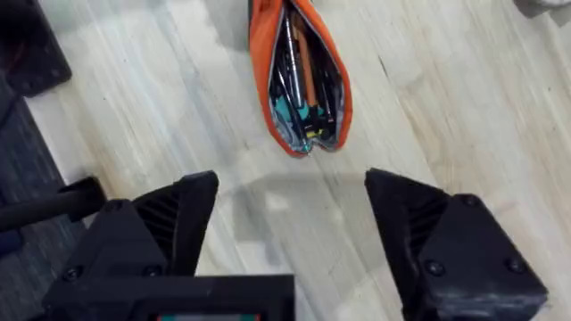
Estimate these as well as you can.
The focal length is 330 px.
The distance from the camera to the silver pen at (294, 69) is 0.396 metres.
